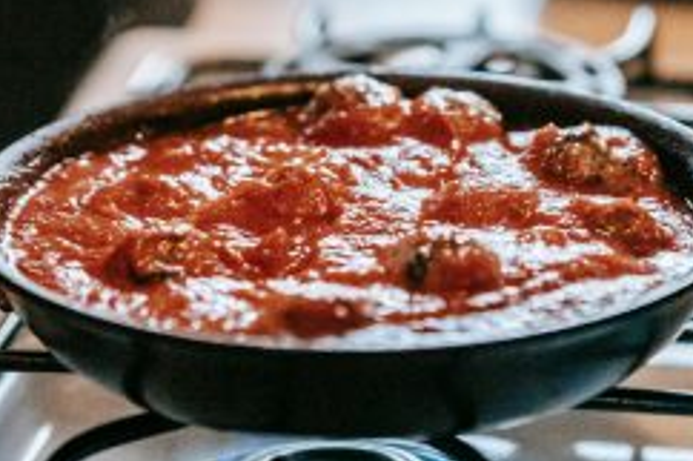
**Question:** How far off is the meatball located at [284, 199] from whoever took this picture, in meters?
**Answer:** roughly 1.07 m

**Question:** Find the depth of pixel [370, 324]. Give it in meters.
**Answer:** roughly 0.97 m

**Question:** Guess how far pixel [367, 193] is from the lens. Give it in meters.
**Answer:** roughly 1.08 m

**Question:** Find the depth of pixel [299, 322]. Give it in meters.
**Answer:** roughly 0.97 m

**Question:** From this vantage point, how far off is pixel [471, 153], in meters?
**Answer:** roughly 1.11 m

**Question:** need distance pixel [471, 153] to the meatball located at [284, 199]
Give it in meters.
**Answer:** roughly 0.07 m

